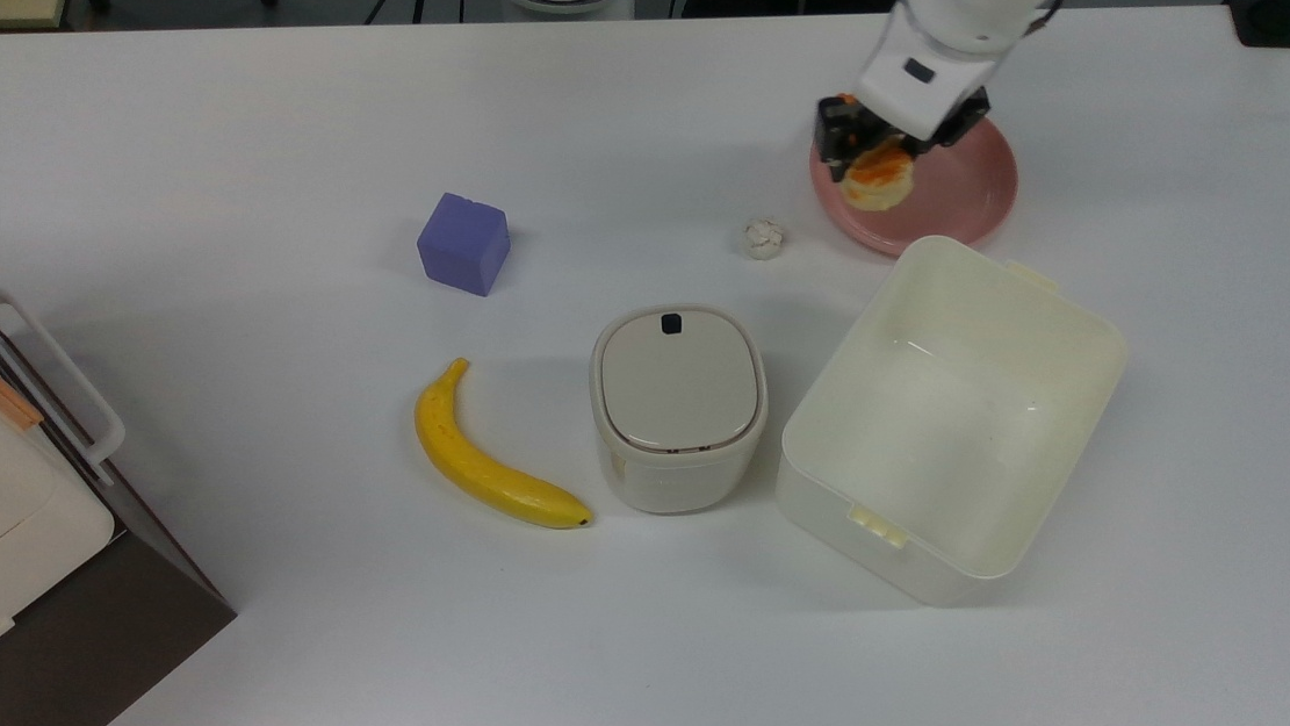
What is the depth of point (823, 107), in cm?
82.0
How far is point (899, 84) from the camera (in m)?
0.704
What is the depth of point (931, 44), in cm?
70.2
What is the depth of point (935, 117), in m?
0.703
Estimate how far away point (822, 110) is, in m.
0.827
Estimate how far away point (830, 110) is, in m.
0.816
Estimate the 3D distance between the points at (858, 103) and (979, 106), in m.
0.103
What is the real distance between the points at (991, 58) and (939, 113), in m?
0.051
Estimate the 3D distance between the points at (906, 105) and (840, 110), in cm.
11.8
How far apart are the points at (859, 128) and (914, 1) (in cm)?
16.1
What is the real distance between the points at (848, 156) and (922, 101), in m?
0.168
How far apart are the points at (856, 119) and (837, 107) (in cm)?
4.4
